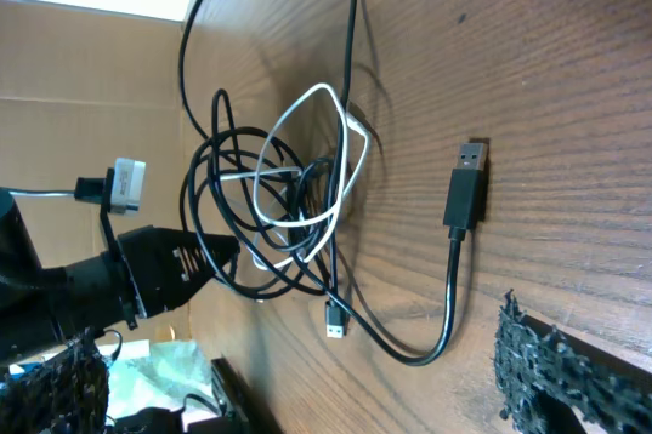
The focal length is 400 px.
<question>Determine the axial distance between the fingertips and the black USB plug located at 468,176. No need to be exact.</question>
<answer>About 0.09 meters</answer>
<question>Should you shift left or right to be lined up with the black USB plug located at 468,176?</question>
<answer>Right</answer>
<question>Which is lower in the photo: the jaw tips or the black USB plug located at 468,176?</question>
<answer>The jaw tips</answer>
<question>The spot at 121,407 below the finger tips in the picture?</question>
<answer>Yes</answer>
